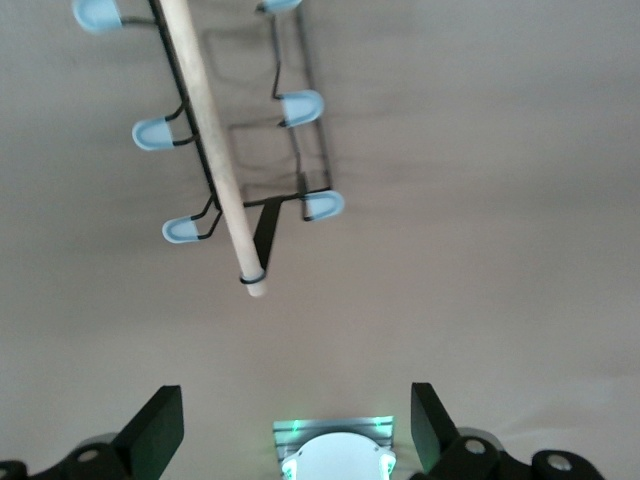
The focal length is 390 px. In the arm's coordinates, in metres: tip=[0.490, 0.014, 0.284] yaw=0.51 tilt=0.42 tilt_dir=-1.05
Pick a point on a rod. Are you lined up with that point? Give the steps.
Rod: at (216, 150)
Spot straight below the gripper: (309, 171)
Offset right in the image ≈ -0.050 m
Offset up in the image ≈ 0.073 m
Image right, in the arm's axes = (cos(yaw), sin(yaw)) = (cos(0.51), sin(0.51)) = (0.873, 0.488)
Image up, in the arm's axes = (-sin(yaw), cos(yaw)) = (-0.488, 0.873)
Move = offset right × image right + offset up × image up = -0.050 × (0.873, 0.488) + 0.073 × (-0.488, 0.873) = (-0.079, 0.039) m
Goal = tip + move = (0.490, 0.014) + (-0.079, 0.039) = (0.411, 0.053) m
Distance to move = √((-0.079)² + 0.039²) = 0.088 m
Lined up (within 0.02 m)? 0.088 ≥ 0.02, so no
